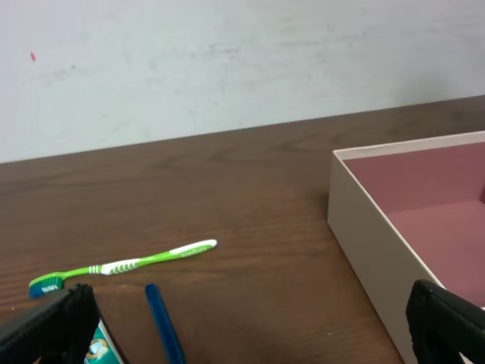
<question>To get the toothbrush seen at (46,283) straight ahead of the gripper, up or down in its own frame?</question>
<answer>It's down in the gripper's frame.</answer>
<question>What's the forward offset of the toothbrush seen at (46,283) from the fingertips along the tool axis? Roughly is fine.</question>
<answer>About 17 centimetres along the axis.</answer>
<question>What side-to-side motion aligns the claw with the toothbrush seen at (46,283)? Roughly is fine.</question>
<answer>My estimate is 19 centimetres to the left.</answer>
